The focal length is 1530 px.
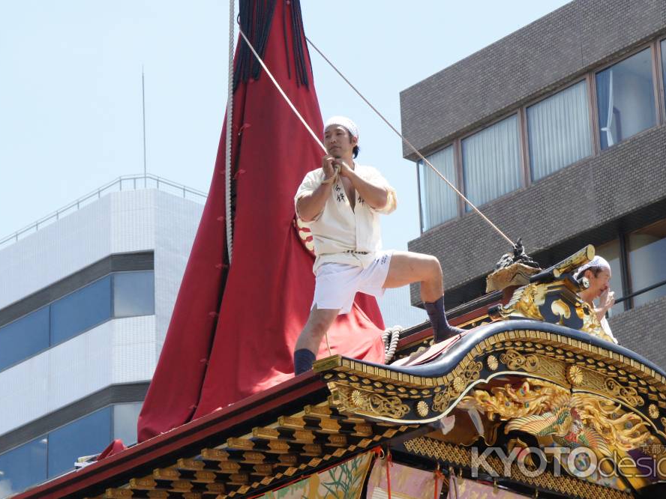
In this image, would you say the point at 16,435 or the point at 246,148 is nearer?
the point at 246,148

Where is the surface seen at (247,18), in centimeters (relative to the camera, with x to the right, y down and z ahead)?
(-72, -193, 1274)

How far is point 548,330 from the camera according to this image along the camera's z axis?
30.0 ft

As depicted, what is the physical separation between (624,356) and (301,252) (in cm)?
306

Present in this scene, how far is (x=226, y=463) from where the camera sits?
30.5ft

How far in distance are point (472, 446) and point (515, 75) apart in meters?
16.8

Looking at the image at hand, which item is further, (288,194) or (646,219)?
(646,219)

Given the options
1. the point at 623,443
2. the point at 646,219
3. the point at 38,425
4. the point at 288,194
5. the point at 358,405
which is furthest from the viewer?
the point at 38,425

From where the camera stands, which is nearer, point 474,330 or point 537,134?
point 474,330

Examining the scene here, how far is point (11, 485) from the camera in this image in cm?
3262

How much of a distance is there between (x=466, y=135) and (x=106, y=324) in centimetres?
978

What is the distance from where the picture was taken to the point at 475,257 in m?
25.7

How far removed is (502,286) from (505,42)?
16.7m

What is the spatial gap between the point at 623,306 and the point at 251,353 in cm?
1325

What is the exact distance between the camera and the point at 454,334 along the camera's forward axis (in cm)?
979

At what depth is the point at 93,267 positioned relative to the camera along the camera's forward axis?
33.0 m

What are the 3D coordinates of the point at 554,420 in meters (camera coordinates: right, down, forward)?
(1.38, 1.07, 9.49)

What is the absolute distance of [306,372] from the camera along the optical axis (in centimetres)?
856

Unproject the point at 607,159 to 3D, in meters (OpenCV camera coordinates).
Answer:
(4.33, -1.42, 24.04)

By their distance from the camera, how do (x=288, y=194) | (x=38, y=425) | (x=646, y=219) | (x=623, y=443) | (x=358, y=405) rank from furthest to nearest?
(x=38, y=425)
(x=646, y=219)
(x=288, y=194)
(x=623, y=443)
(x=358, y=405)

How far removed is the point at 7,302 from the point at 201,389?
2386cm

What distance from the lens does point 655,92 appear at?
2354 cm

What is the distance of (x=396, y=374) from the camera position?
8155mm
